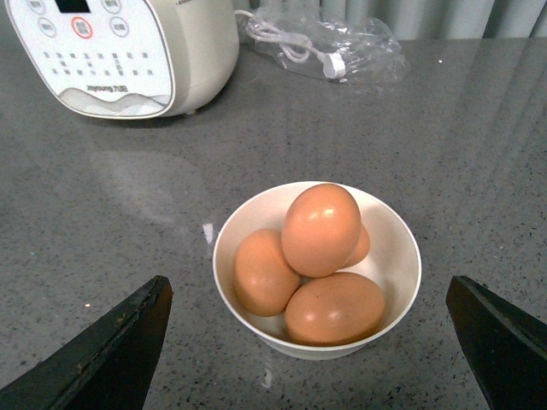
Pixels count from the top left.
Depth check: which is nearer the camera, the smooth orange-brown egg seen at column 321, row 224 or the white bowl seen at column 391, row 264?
smooth orange-brown egg

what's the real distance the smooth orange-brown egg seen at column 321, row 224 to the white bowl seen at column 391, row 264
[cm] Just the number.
7.3

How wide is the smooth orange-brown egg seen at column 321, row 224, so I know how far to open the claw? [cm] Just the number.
3.9

